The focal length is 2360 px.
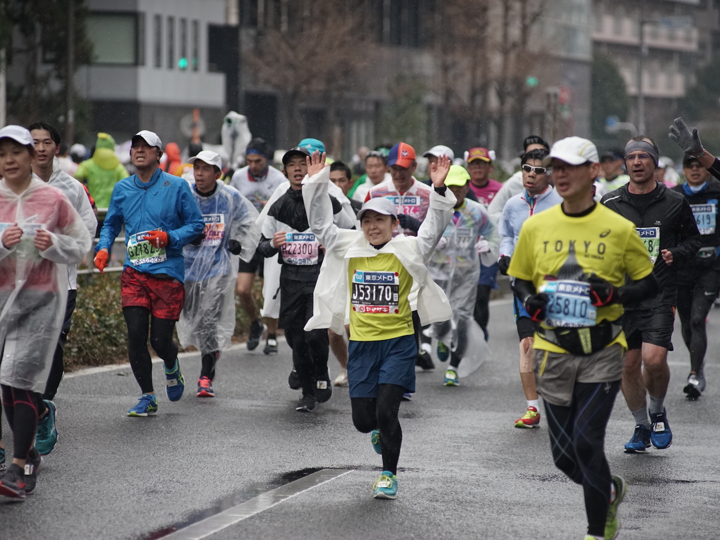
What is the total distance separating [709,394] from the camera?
19.8m

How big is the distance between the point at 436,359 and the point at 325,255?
9.82m

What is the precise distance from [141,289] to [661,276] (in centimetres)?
392

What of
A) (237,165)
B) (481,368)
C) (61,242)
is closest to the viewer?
(61,242)

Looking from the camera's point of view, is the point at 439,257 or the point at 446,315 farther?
the point at 439,257

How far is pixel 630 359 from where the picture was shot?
575 inches

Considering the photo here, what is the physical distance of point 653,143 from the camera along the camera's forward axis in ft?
48.3

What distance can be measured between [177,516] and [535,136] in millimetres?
10225

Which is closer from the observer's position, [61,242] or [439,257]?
[61,242]

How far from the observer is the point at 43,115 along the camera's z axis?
68081 millimetres

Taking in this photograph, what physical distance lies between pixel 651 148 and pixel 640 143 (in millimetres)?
78

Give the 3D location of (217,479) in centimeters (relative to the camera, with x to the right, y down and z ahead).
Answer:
(-78, 115, 1295)

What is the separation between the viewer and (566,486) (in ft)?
42.3

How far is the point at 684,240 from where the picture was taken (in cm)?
1455

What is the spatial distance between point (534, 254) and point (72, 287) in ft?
16.4

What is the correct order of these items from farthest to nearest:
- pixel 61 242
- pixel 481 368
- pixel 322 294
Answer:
pixel 481 368
pixel 322 294
pixel 61 242

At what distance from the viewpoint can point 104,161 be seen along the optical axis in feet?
108

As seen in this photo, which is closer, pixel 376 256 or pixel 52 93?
pixel 376 256

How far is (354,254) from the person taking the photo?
13141mm

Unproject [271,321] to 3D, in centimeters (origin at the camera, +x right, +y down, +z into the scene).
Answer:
(-92, 53, 2434)

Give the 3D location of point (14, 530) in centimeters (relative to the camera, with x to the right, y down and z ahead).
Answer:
(-157, 119, 1071)

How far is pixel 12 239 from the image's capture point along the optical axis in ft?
37.2

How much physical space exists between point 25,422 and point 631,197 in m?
4.64
